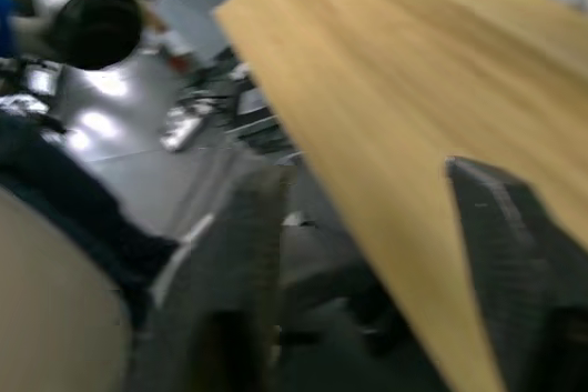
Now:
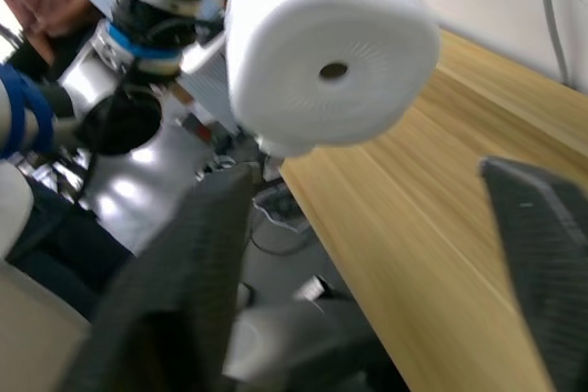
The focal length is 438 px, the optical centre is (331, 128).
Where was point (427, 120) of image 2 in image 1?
[426, 43]
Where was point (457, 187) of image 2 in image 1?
[457, 111]
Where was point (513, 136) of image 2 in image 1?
[518, 60]
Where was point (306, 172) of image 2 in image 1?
[294, 95]
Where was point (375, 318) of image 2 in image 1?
[368, 241]
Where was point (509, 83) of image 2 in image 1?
[516, 7]
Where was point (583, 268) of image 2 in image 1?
on the gripper
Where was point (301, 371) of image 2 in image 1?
[285, 294]
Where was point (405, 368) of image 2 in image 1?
[398, 289]
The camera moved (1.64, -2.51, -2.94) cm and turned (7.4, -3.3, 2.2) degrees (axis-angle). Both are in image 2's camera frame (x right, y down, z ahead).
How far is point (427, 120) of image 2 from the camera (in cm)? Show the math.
Match in image 1: (426, 43)
Lens distortion: small
Corrected for the turn = (426, 43) rotated by (-7.4, 3.3, -2.2) degrees = (449, 96)
Parallax in y = 96 - 120 = -24 px
Pixels from centre = 96 - 128 = -32 px
Depth = (focal length · move down - pixels from centre · move ahead) / parallax = (438 · (-2.51) - (-32) · (-2.94)) / (-24) = (-1099.38 - 94.08) / (-24) = -1193.46 / (-24) = 49.7 cm
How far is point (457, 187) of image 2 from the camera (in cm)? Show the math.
Match in image 1: (457, 111)
Lens distortion: small
Corrected for the turn = (457, 111) rotated by (-7.4, 3.3, -2.2) degrees = (486, 162)
Parallax in x = 486 - 457 = 29 px
Pixels from centre = 486 - 331 = 155 px
Depth = (focal length · move right - pixels from centre · move ahead) / parallax = (438 · 1.64 - 155 · (-2.94)) / 29 = (718.32 - (-455.7)) / 29 = 1174.02 / 29 = 40.5 cm
